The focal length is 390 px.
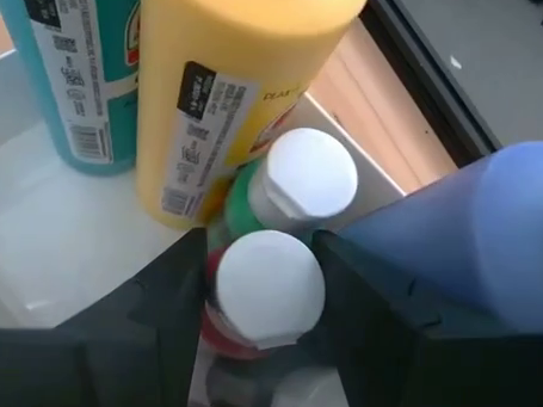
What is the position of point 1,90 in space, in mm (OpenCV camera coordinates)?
(-116, -49, 154)

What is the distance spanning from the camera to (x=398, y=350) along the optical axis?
0.219 feet

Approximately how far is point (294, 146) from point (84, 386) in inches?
3.11

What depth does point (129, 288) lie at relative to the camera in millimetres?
68

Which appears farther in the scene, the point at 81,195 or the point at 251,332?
the point at 81,195

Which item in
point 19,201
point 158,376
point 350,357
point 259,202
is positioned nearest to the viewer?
point 158,376

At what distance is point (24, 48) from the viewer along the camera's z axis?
0.107 m

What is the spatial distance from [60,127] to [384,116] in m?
0.198

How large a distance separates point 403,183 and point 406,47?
9.5 centimetres

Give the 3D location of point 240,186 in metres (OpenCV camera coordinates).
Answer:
(-0.010, -0.005, 0.120)

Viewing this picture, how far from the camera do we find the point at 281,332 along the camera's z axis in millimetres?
87

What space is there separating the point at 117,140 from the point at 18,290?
0.263 feet

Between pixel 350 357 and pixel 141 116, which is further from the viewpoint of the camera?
pixel 141 116

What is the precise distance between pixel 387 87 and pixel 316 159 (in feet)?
0.634

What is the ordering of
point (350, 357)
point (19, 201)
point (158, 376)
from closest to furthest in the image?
point (158, 376), point (350, 357), point (19, 201)

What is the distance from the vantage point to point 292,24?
73 mm

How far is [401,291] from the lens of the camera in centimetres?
7.3

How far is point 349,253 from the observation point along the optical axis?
9.0cm

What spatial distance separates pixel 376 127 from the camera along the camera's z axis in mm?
257

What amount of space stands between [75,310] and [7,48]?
14.8 centimetres

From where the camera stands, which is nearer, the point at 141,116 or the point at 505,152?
the point at 505,152

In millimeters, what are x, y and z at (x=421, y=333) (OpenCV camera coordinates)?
(22, 19, 60)

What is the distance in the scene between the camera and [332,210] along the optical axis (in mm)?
100
